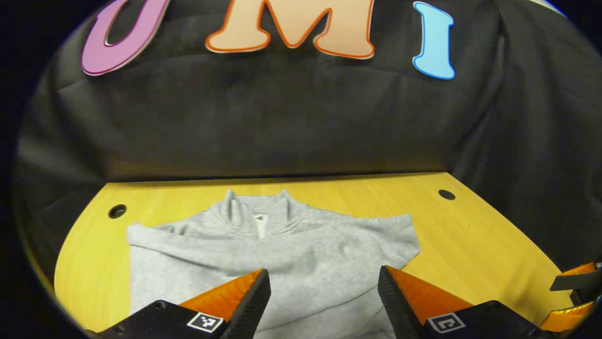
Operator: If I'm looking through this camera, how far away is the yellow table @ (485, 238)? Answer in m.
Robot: 0.317
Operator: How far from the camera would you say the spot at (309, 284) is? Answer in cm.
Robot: 22.9
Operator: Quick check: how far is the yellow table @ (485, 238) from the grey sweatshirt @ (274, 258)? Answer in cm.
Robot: 46.0
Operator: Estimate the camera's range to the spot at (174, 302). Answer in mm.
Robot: 167
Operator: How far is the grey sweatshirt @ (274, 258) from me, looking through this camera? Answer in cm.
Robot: 24.4
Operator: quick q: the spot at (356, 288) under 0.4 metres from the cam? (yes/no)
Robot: Yes
